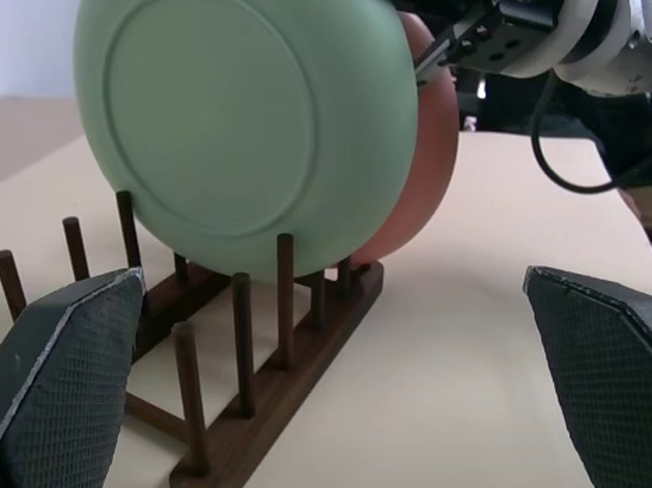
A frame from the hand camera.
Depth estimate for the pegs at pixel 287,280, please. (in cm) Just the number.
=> 27.9
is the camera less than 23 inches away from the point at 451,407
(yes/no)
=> Yes
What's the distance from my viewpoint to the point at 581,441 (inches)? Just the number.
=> 3.4
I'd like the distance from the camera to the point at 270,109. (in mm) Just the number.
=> 246
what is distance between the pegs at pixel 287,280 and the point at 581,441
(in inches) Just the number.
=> 7.9
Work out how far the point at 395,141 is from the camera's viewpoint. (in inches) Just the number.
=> 9.6
